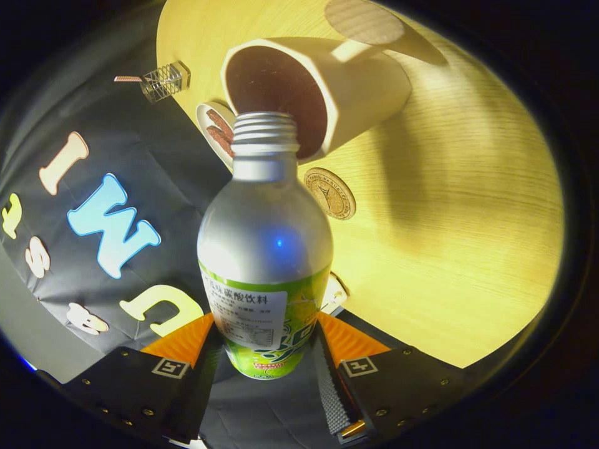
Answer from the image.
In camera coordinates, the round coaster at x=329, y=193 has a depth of 30.9cm.
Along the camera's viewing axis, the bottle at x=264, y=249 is 7.2cm out.
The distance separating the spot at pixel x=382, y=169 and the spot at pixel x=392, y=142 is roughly 4.3cm.
